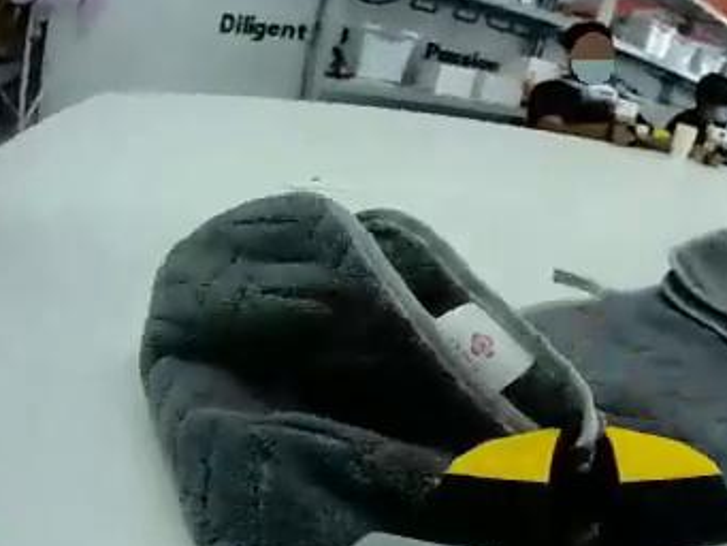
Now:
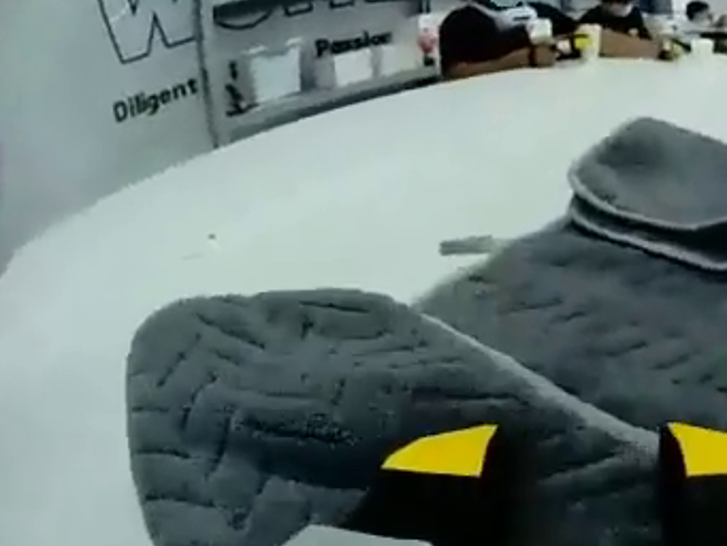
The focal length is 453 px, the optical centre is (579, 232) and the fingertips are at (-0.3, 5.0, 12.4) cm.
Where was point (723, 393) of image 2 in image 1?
out of view
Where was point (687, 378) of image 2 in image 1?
out of view
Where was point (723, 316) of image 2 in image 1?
out of view
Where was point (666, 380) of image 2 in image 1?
[718, 432]
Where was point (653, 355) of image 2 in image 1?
[710, 412]
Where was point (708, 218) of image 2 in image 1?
out of view
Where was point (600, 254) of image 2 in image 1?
[681, 325]
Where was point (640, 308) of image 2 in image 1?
[705, 375]
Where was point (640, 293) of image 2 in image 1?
[708, 364]
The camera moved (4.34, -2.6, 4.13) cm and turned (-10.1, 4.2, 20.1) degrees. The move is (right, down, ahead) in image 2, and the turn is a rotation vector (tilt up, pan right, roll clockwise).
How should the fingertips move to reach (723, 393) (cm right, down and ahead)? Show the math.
Match in image 1: out of view, so can't triangulate
Depth by eye ≈ 15.2 cm
Right of the camera ≈ 5.3 cm
Down from the camera ≈ 5.9 cm
Offset = (right, down, depth) - fingertips = (5.3, 5.9, 15.2) - (-0.3, 5.0, 12.4) = (5.6, 0.9, 2.8) cm
If I closed now, would that point be between the fingertips? no
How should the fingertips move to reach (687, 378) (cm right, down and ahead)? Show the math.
Match in image 1: out of view, so can't triangulate
Depth by eye ≈ 16.0 cm
Right of the camera ≈ 4.1 cm
Down from the camera ≈ 5.5 cm
Offset = (right, down, depth) - fingertips = (4.1, 5.5, 16.0) - (-0.3, 5.0, 12.4) = (4.4, 0.5, 3.6) cm
If I closed now, would that point be between the fingertips? no
